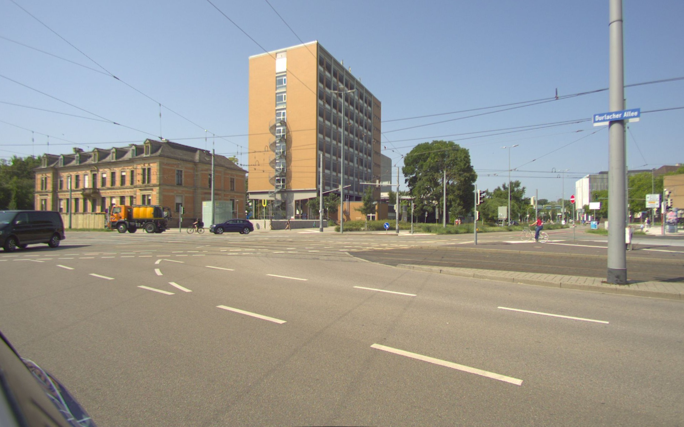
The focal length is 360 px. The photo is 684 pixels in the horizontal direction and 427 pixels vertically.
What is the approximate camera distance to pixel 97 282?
27.8 ft

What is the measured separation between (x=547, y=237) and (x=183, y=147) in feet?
189

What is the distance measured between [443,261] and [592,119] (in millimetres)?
6931

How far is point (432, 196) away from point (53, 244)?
70.1 meters

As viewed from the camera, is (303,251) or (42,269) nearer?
(42,269)

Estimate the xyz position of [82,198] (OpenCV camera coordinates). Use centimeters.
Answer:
(-4472, -242, 6241)

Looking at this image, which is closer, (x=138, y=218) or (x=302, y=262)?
(x=302, y=262)

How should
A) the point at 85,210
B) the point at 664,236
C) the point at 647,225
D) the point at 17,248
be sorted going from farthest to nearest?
the point at 85,210 > the point at 647,225 > the point at 664,236 > the point at 17,248

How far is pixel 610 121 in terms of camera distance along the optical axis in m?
8.31

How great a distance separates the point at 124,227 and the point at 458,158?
212 feet

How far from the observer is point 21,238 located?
56.7 feet

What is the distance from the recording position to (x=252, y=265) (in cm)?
1218

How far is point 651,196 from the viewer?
64.5 metres

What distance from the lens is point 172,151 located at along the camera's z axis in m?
59.1

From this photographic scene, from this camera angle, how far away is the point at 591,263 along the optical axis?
13.1m

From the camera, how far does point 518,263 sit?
13.2 meters

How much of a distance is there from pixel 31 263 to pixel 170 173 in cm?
4740

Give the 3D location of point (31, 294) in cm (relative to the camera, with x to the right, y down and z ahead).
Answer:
(-612, 160, 713)

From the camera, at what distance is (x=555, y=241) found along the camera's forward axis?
84.6ft

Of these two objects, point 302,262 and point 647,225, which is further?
point 647,225

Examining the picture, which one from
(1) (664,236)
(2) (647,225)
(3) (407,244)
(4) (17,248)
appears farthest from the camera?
(2) (647,225)

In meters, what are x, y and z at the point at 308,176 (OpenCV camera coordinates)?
(-5.90, -7.39, 75.27)

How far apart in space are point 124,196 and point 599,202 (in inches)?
2683
